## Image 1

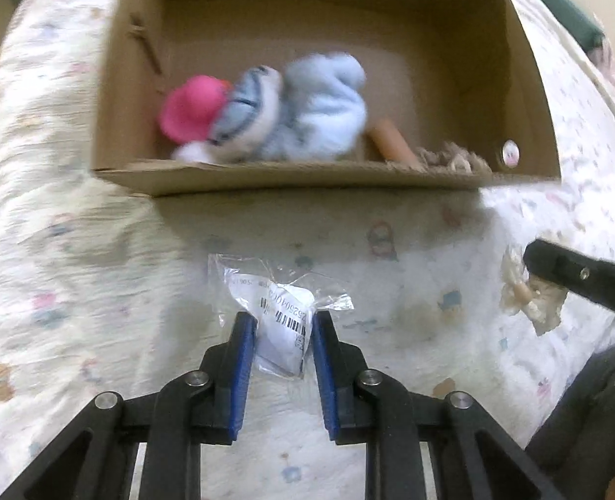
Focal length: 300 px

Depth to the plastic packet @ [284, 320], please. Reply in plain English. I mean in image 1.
Around 117 millimeters.
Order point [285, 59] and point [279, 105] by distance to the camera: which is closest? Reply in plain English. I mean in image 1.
That would be point [279, 105].
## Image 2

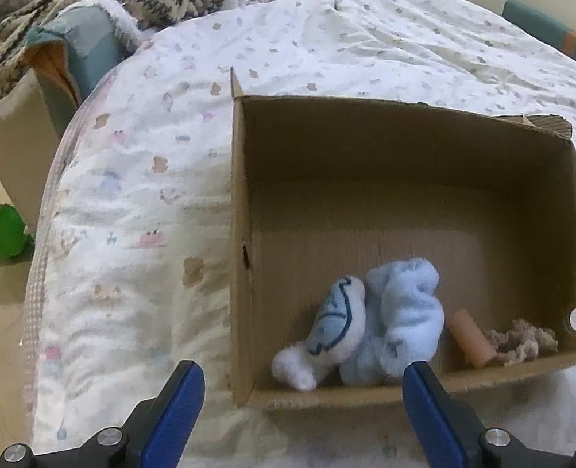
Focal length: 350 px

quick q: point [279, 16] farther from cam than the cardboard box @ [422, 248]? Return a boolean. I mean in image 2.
true
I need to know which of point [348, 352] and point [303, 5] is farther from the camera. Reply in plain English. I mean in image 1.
I'd go with point [303, 5].
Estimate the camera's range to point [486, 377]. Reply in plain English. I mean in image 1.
Roughly 174 millimeters.
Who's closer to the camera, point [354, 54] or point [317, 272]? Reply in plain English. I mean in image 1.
That would be point [317, 272].
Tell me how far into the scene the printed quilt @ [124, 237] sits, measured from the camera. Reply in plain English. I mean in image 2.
Roughly 310 millimeters.
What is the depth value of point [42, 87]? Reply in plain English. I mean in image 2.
Close to 396 millimeters.
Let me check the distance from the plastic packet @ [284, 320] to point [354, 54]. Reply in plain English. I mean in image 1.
Approximately 222 millimeters.
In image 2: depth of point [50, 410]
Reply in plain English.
It's 210 millimeters away.
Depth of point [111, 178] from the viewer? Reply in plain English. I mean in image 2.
That's 348 millimeters.
